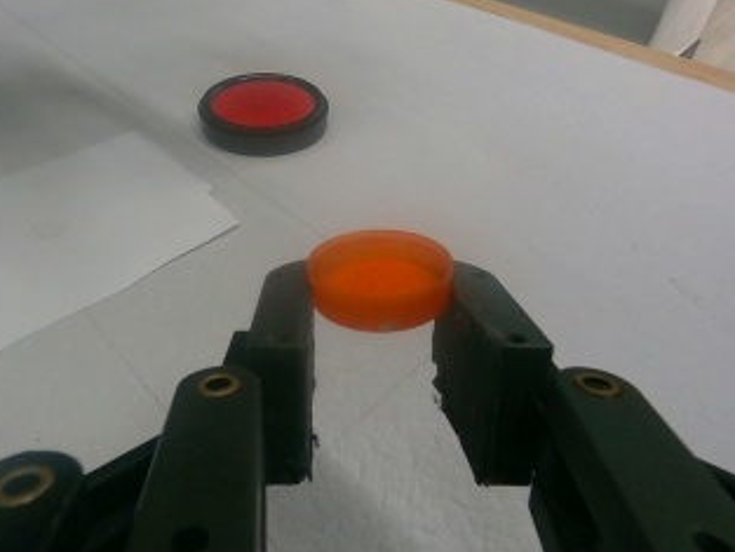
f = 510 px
Question: camera to the point at column 529, row 294 distance pls
Measure in meters. Use a full sentence.
Answer: The point at column 529, row 294 has a depth from the camera of 0.201 meters.

Question: How far would I have to move to get from the point at column 224, row 104 to the point at column 228, row 273 in a straight line, in meters? Use a full sentence.
Answer: The distance separating the point at column 224, row 104 and the point at column 228, row 273 is roughly 0.117 meters.

Question: What's the z-distance of the point at column 45, row 163 from the camera, in meters? Use a full sentence.
Answer: The distance between the lens and the point at column 45, row 163 is 0.236 meters.

Question: Report the depth value at the point at column 34, row 193. Measure in meters. Use a full sentence.
Answer: From the lens, the point at column 34, row 193 is about 0.220 meters away.

Question: depth from camera for the point at column 224, row 104
Measure in meters. Use a full sentence.
Answer: The point at column 224, row 104 appears at a camera distance of 0.266 meters.

Question: What's the as-the-crow-flies distance from the point at column 45, row 163 to the point at column 611, row 254, in meters? Reply in plain English.
Answer: Straight-line distance, the point at column 45, row 163 to the point at column 611, row 254: 0.263 meters.

Question: Tell me if the point at column 611, row 254 is farther away than the point at column 90, row 322. Yes or no?
Answer: yes

Question: What's the distance to the point at column 228, row 273 from the camera position, in meters? Use a full sentence.
Answer: The point at column 228, row 273 sits 0.195 meters from the camera.

